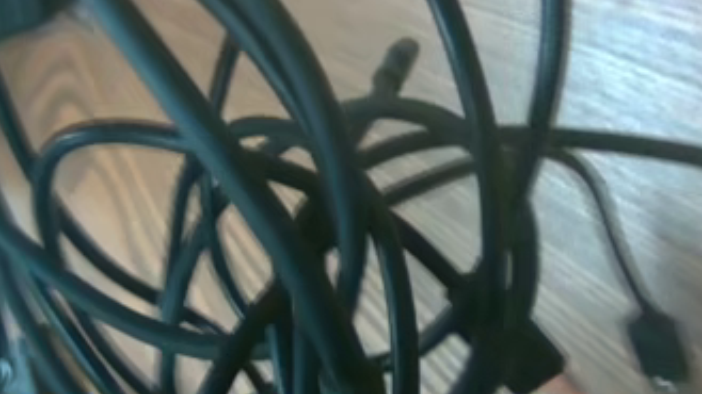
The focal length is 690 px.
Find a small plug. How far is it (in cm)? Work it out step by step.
Location: (653, 333)
Edge pixels: (638, 365), (686, 347)
Apparent size = √((686 − 638)² + (365 − 347)²) = 51 px
True size ≈ 1.4 cm
Depth = focal length × true size ÷ apparent size = 690 × 1.4 ÷ 51 = 18.9 cm
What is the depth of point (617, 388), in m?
0.202
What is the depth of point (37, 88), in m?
0.726
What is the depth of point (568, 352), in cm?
21.6
